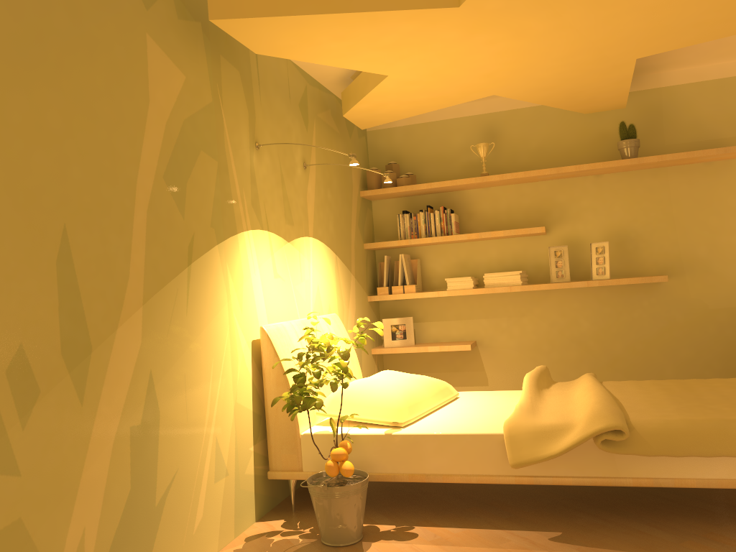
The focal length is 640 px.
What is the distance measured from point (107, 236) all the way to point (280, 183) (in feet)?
4.78

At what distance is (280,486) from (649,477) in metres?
1.71

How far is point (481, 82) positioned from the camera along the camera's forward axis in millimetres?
3618

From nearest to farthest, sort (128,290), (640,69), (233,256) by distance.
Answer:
1. (128,290)
2. (233,256)
3. (640,69)

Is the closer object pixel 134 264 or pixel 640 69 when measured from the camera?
pixel 134 264

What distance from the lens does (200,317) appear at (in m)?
2.61

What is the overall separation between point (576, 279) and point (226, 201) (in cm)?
283

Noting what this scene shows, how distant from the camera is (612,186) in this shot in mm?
4597

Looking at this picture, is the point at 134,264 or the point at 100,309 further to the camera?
the point at 134,264

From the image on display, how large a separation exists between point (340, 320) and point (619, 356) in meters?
2.09

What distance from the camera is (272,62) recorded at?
3.48 metres

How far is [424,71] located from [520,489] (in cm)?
218

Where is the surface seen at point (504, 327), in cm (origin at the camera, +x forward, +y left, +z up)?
(482, -104, -39)

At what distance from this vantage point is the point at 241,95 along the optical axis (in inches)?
122

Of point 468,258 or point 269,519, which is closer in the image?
point 269,519

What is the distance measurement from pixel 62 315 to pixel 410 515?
175 cm

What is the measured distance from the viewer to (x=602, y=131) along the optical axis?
4615mm

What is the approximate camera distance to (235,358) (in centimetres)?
286

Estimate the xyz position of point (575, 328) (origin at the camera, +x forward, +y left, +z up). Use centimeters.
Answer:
(467, -152, -38)

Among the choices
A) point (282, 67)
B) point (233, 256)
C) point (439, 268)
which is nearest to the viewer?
point (233, 256)

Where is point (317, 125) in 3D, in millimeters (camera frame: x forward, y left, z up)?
(4074, 324, 963)

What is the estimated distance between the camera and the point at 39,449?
178 cm

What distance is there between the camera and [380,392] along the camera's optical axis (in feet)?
10.1
